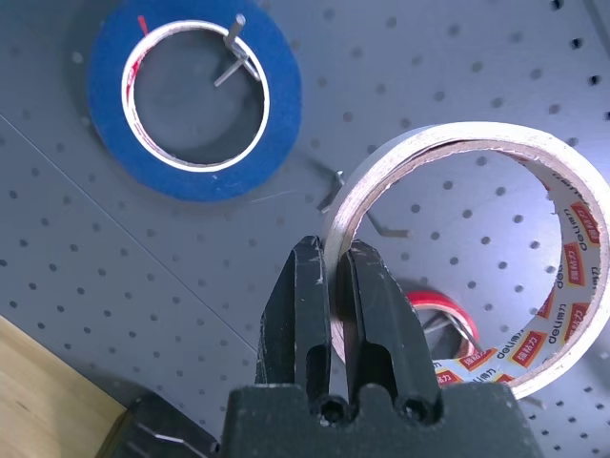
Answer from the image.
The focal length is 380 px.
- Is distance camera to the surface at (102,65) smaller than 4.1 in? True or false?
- False.
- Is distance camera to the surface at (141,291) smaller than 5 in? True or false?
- False.
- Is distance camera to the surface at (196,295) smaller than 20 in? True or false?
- True.
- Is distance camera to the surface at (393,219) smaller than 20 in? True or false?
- True.
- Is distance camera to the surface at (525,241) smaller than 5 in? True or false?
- False.
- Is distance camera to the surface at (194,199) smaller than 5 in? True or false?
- False.
